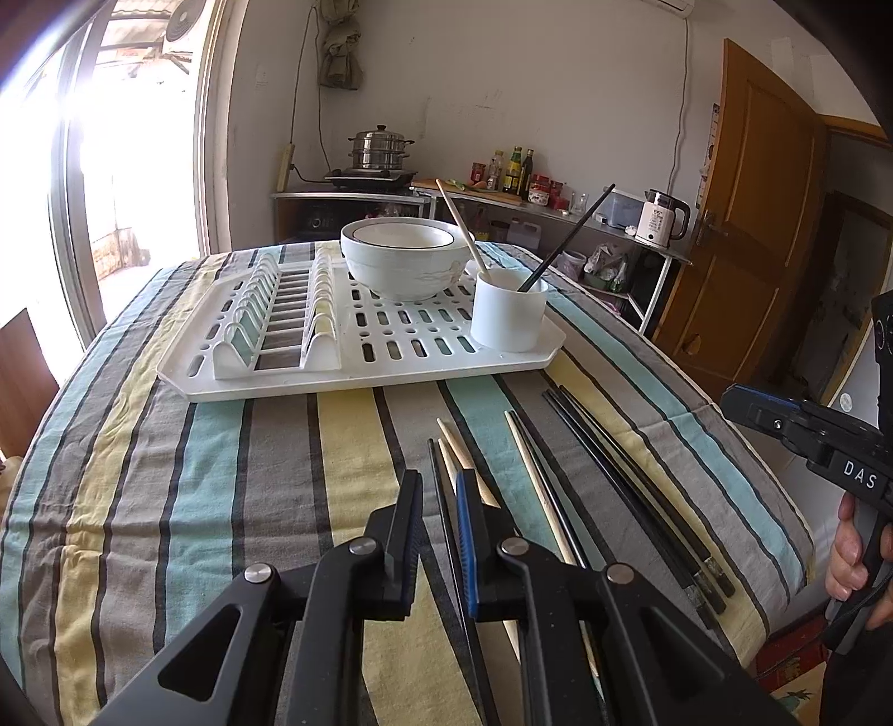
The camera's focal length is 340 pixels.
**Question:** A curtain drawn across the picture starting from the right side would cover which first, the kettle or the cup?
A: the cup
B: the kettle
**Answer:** B

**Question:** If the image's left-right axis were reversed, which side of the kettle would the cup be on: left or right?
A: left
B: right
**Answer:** B

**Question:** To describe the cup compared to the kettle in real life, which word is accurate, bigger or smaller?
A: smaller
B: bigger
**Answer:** A

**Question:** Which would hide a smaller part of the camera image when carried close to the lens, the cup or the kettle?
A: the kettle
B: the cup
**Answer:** B

